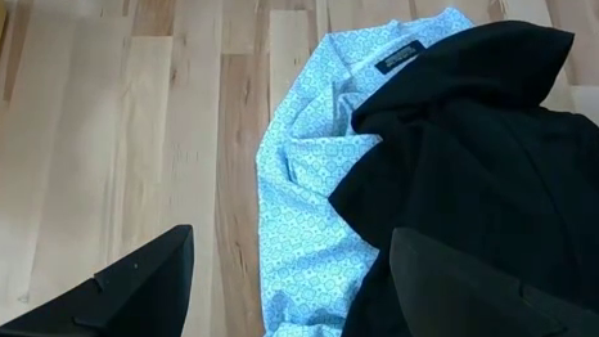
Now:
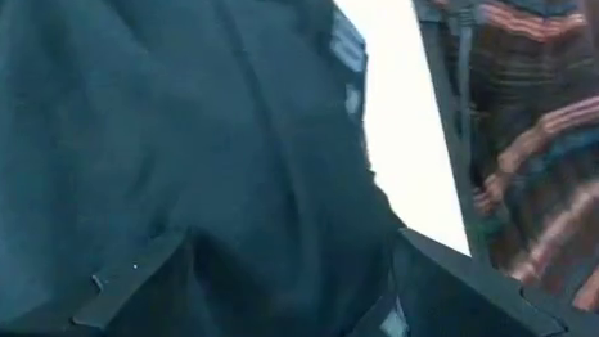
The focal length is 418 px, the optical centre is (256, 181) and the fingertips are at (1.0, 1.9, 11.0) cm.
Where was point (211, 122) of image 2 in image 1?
[531, 218]
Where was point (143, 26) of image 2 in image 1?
[486, 165]
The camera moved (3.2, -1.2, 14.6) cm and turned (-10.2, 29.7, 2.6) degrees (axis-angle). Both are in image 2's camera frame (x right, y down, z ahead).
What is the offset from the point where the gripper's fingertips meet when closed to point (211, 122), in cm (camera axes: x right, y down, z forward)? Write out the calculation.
In image 1: (531, 218)
Lens distortion: small
Without the rotation = (531, 218) rotated by (10.2, -29.7, -2.6) degrees = (282, 136)
Shift in x = 282 - 211 = 71 px
Pixels from centre = 282 - 256 = 26 px
Depth = (focal length × move right - pixels from centre × move ahead) / shift = (418 × 3.2 - 26 × 14.6) / 71 = (1337.6 - 379.6) / 71 = 958 / 71 = 13.5 cm
Right of the camera = (x - centre x) × depth / focal length = (211 - 256) × 13.5 / 418 = -1.5 cm
Down from the camera = (y - centre y) × depth / focal length = (122 - 181) × 13.5 / 418 = -1.9 cm
Offset = (right, down, depth) - fingertips = (-1.5, -1.9, 13.5) - (1.0, 1.9, 11.0) = (-2.5, -3.8, 2.5) cm
Is that point where the fingertips would close? no
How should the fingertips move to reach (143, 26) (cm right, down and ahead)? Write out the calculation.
In image 1: (486, 165)
Lens distortion: small
Without the rotation = (486, 165) rotated by (10.2, -29.7, -2.6) degrees = (249, 90)
Shift in x = 249 - 143 = 106 px
Pixels from centre = 249 - 256 = -7 px
Depth = (focal length × move right - pixels from centre × move ahead) / shift = (418 × 3.2 - (-7) × 14.6) / 106 = (1337.6 - (-102.2)) / 106 = 1439.8 / 106 = 13.6 cm
Right of the camera = (x - centre x) × depth / focal length = (143 - 256) × 13.6 / 418 = -3.7 cm
Down from the camera = (y - centre y) × depth / focal length = (26 - 181) × 13.6 / 418 = -5.0 cm
Offset = (right, down, depth) - fingertips = (-3.7, -5.0, 13.6) - (1.0, 1.9, 11.0) = (-4.7, -6.9, 2.6) cm
Is that point where the fingertips would close? no
